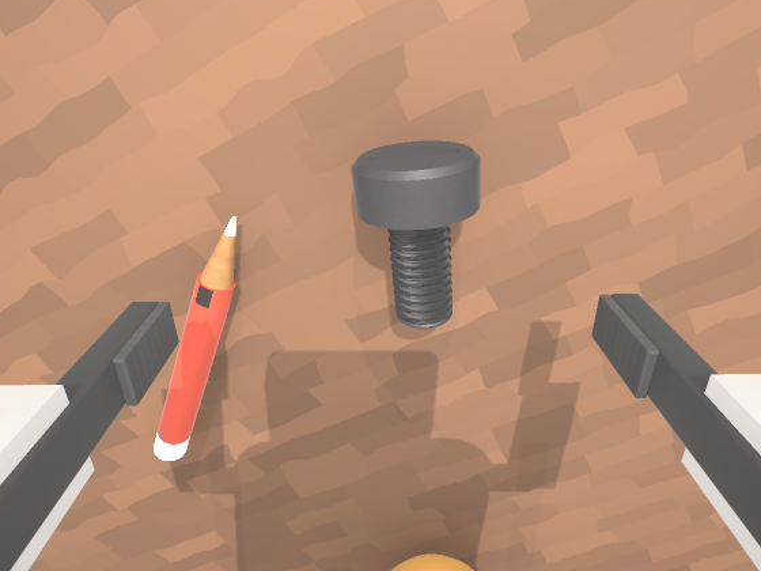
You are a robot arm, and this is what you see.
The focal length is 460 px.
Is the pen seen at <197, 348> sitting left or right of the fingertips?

left

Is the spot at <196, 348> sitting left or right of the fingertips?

left

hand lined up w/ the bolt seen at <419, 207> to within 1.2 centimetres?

no

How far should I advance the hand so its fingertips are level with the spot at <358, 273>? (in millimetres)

34 millimetres

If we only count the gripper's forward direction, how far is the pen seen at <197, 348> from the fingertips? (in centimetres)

2.4 centimetres

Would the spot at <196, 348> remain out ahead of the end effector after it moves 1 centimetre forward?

yes

